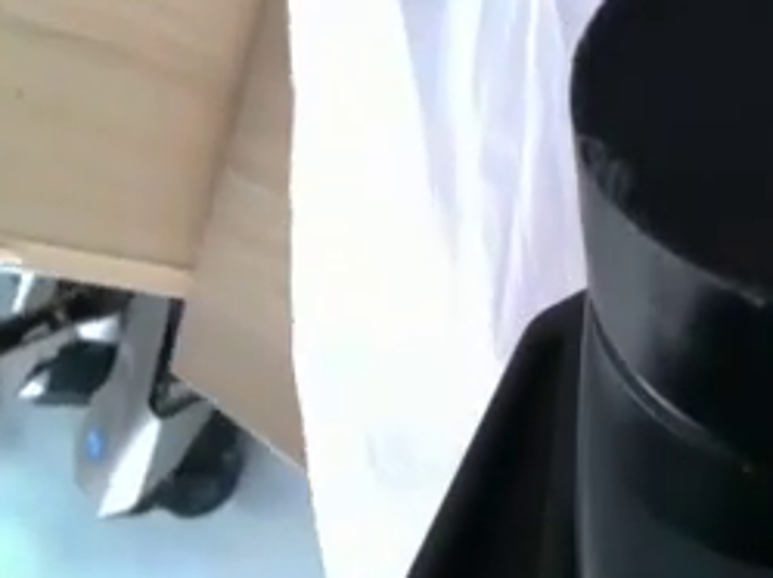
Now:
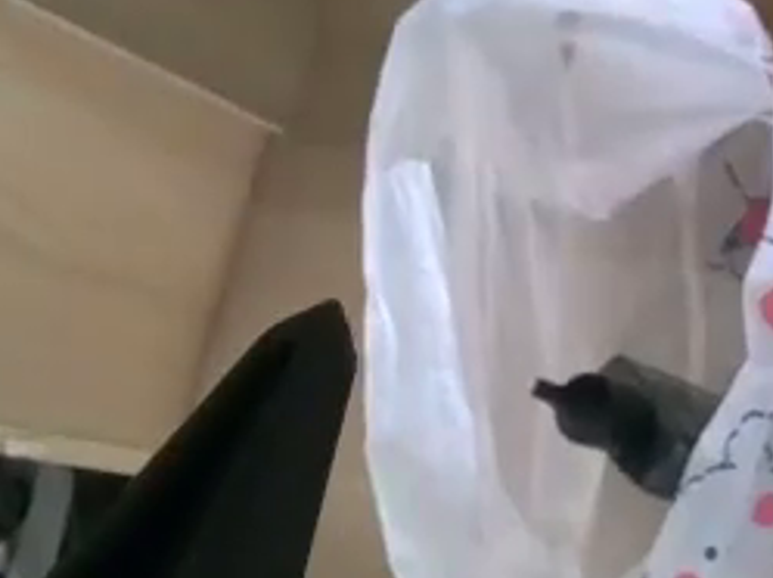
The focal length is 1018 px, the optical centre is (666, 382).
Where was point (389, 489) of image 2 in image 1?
[334, 417]
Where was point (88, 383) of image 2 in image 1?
[79, 180]
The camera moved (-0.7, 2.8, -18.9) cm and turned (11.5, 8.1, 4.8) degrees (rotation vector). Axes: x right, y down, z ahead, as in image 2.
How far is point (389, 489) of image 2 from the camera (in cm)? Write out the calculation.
Match in image 1: (334, 417)
Lens distortion: small
With the camera's turn undone = (334, 417) rotated by (-11.5, -8.1, -4.8) degrees = (166, 672)
Parallax in x = 166 − 389 = -223 px
Pixels from centre = 166 − 666 = -500 px
Depth = (focal length × move right − pixels from centre × move ahead) ÷ parallax = (1018 × (-0.7) − (-500) × (-18.9)) ÷ (-223) = (-712.6 − 9450) ÷ (-223) = -10162.6 ÷ (-223) = 45.6 cm
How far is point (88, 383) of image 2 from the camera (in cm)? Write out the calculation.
Match in image 1: (79, 180)
Lens distortion: small
With the camera's turn undone = (79, 180) rotated by (-11.5, -8.1, -4.8) degrees = (-128, 437)
Parallax in x = -128 − 88 = -216 px
Pixels from centre = -128 − 666 = -794 px
Depth = (focal length × move right − pixels from centre × move ahead) ÷ parallax = (1018 × (-0.7) − (-794) × (-18.9)) ÷ (-216) = (-712.6 − 15006.6) ÷ (-216) = -15719.2 ÷ (-216) = 72.8 cm
